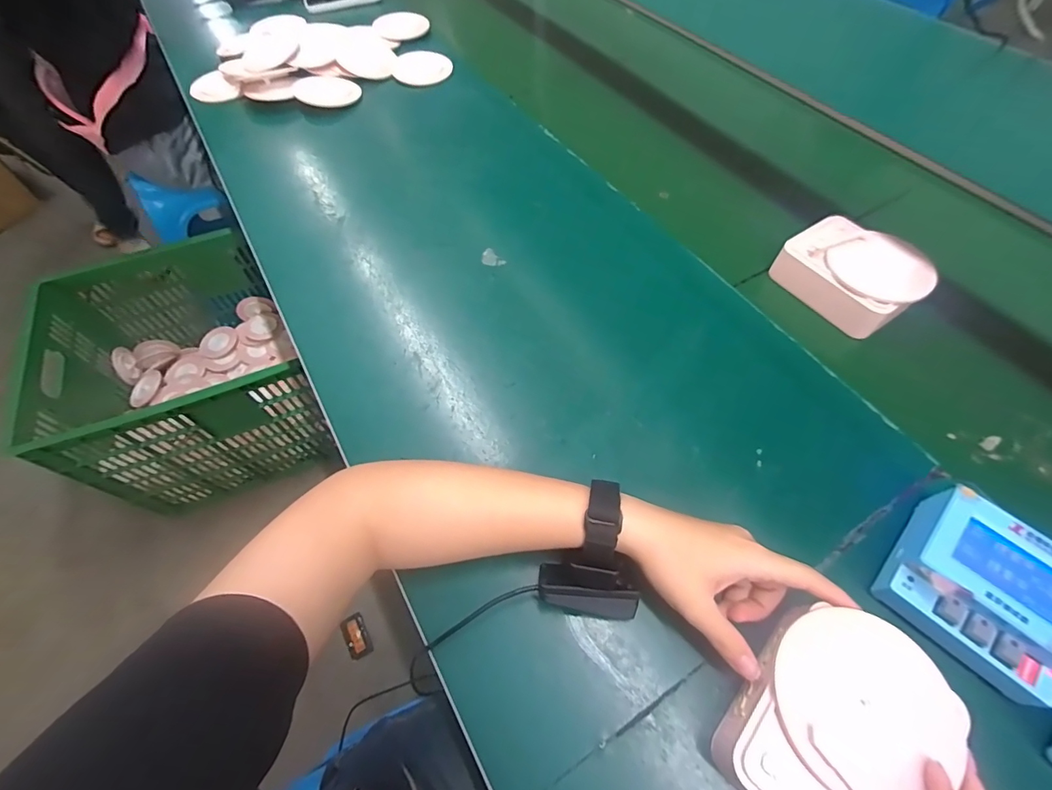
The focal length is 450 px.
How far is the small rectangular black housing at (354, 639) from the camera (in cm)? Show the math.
Opposite edges: (348, 616), (364, 657)
Physical size ≈ 9.5 cm
Size in pixels = √((364 − 348)² + (657 − 616)²) = 44 px
Distance = focal length × physical size / size in pixels = 450 × 9.5 / 44 = 97.2 cm
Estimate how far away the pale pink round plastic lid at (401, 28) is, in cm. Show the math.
Opposite edges: (372, 29), (428, 19)
Physical size ≈ 10.3 cm
Size in pixels = √((428 − 372)² + (29 − 19)²) = 57 px
Distance = focal length × physical size / size in pixels = 450 × 10.3 / 57 = 81.3 cm
